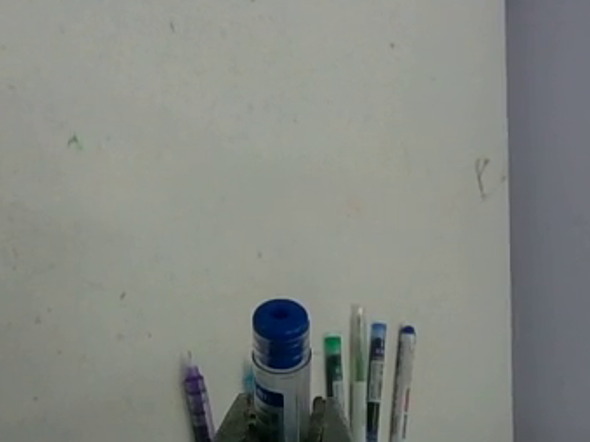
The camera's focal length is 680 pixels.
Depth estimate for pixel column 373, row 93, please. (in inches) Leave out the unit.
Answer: 20.5
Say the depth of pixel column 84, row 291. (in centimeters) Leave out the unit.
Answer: 29.5
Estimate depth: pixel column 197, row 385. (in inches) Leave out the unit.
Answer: 13.3
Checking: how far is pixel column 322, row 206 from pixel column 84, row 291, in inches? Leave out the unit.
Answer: 7.7
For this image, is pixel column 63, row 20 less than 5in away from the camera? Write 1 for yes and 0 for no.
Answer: 0
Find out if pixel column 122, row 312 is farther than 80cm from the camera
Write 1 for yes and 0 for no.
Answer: 0
